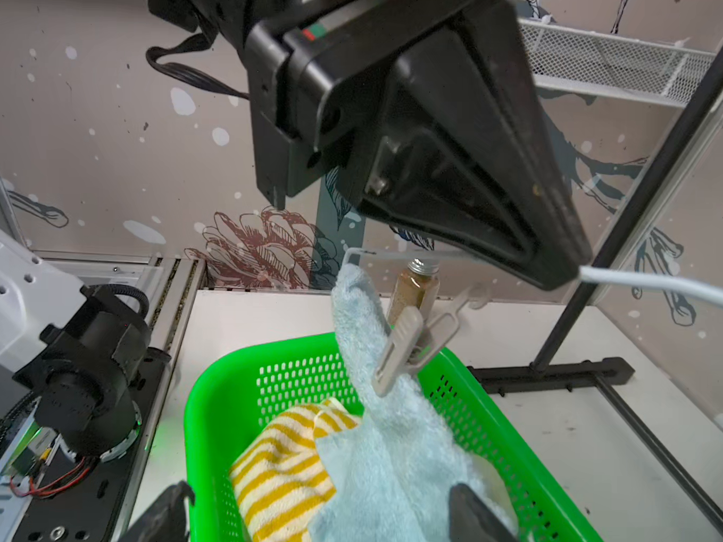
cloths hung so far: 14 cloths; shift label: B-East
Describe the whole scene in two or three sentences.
A bright green plastic basket holding a light blue cloth and a yellow-and-white striped cloth sits on a white surface. A clothespin is attached to the blue cloth, and a black robotic gripper reaches in from above near a white line. Behind them is a wall with a floral pattern, and part of another robot arm is visible on the left.
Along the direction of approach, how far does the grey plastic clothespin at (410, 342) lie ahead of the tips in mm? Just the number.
95
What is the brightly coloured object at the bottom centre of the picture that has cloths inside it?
It is a green plastic basket with small holes in its sides.
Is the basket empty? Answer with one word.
No
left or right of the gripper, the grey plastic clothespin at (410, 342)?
right
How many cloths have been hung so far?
14 cloths
